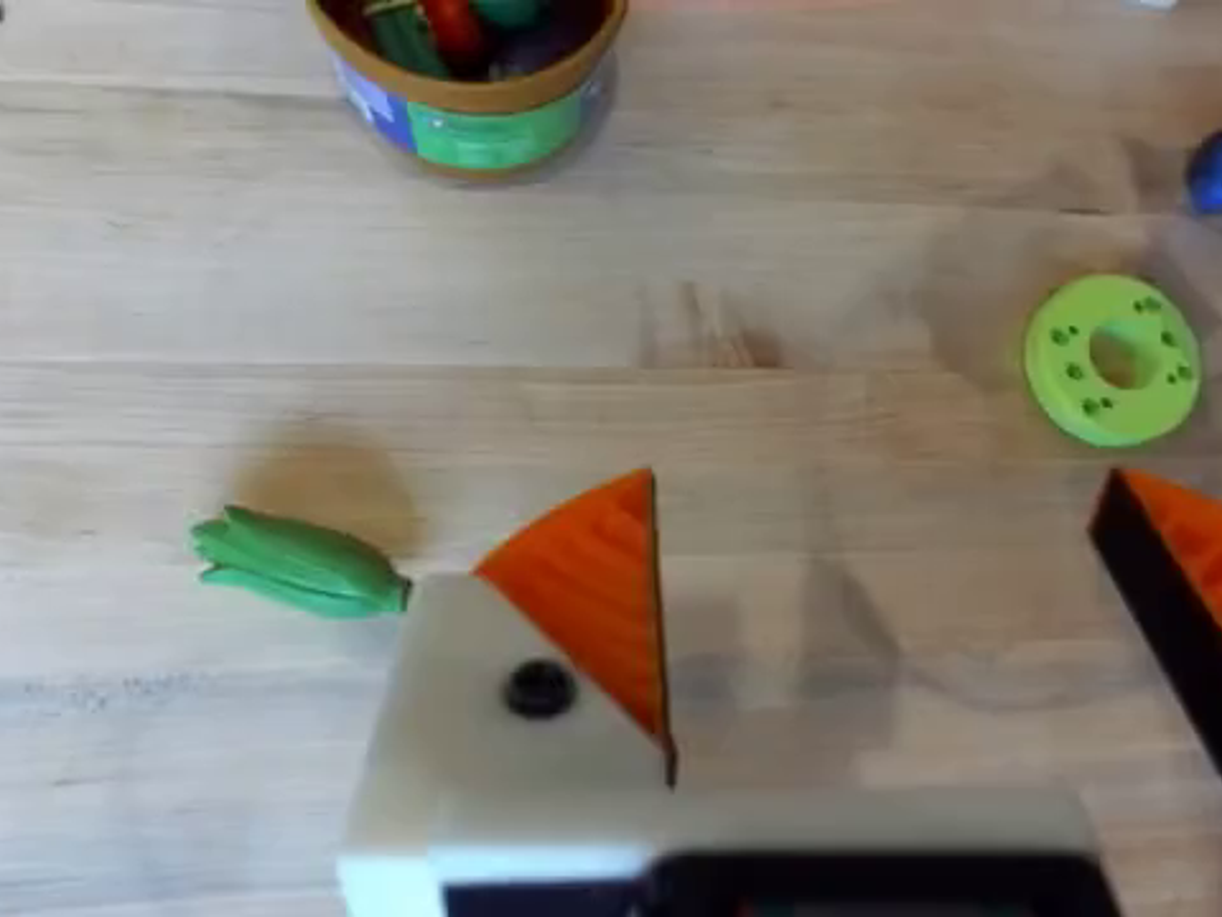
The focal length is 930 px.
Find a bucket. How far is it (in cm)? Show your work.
Location: (482, 131)
Opposite edges: (347, 90), (602, 90)
Apparent size = 602 - 347 = 255 px
Actual size ~ 11.0 cm
Distance from the camera = focal length * actual size / apparent size = 930 * 11.0 / 255 = 40.1 cm
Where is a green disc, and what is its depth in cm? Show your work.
Location: (1111, 347)
Opposite edges: (1050, 299), (1177, 427)
Apparent size = sqrt((1177 - 1050)**2 + (427 - 299)**2) = 180 px
Actual size ~ 9.0 cm
Distance from the camera = focal length * actual size / apparent size = 930 * 9.0 / 180 = 46.5 cm
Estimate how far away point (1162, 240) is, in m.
0.509
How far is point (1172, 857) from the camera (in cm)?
44.1
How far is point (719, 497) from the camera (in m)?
0.445
